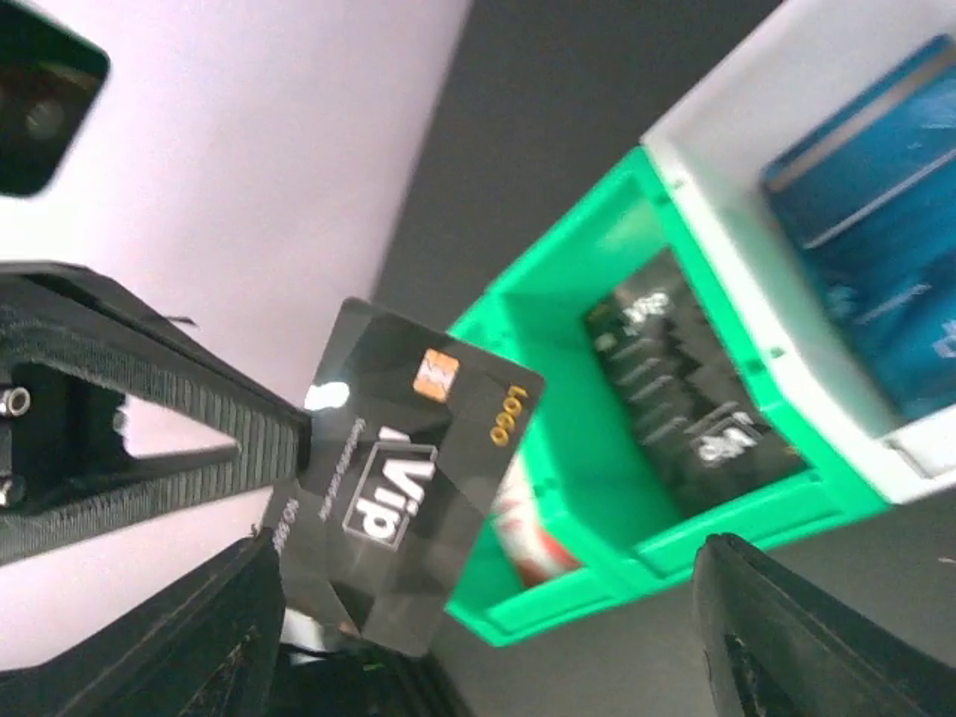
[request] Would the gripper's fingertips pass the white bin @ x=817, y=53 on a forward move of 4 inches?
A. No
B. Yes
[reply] A. No
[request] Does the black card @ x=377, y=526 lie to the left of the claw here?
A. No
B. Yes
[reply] B. Yes
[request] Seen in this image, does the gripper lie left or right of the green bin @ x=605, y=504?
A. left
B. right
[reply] A. left
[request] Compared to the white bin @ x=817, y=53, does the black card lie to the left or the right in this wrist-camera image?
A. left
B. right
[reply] A. left
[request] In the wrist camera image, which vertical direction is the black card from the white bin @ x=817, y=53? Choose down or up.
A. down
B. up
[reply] A. down
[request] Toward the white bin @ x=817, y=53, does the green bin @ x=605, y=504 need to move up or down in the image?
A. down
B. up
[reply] B. up
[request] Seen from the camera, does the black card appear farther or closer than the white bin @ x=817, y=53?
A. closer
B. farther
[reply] A. closer
